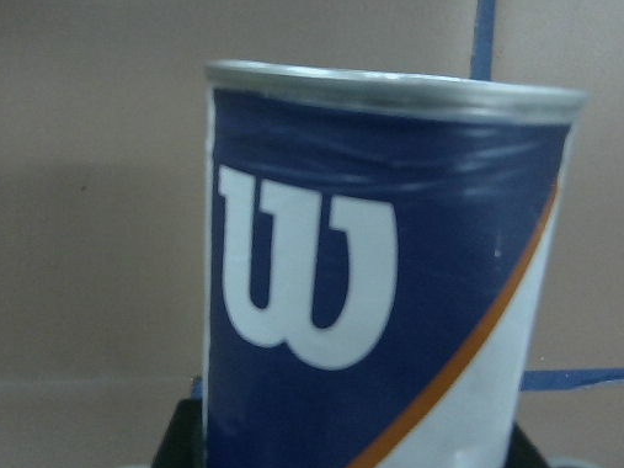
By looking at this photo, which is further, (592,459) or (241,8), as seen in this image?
(592,459)

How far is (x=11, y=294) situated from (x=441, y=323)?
16.7 cm

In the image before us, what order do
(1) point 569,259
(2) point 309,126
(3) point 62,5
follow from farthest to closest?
(1) point 569,259 > (3) point 62,5 > (2) point 309,126

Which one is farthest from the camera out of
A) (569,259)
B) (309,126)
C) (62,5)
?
(569,259)

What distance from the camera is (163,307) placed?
218mm

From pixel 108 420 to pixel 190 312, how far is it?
1.98 inches

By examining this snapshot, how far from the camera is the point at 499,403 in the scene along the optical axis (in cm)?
12.7

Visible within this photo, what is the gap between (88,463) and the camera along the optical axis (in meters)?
0.22

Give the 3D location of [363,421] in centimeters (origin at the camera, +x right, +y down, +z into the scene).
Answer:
(0.9, 3.2, 9.8)

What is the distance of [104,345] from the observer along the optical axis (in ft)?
0.70

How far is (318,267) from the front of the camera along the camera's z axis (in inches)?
3.57

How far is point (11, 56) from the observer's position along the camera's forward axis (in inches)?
7.57

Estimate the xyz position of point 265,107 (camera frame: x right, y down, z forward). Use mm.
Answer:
(-8, -21, 92)

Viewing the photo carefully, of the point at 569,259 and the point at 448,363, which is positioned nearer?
the point at 448,363

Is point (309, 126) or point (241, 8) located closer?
point (309, 126)

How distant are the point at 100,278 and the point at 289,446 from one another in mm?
131

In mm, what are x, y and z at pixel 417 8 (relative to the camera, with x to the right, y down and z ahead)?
(44, -94, 235)

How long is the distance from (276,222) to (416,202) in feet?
0.07

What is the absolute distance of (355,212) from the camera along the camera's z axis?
9.0 cm

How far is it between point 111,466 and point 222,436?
0.13m

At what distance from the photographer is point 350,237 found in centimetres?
9.0

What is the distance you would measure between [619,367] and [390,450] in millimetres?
236

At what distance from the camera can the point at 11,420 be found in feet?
0.68
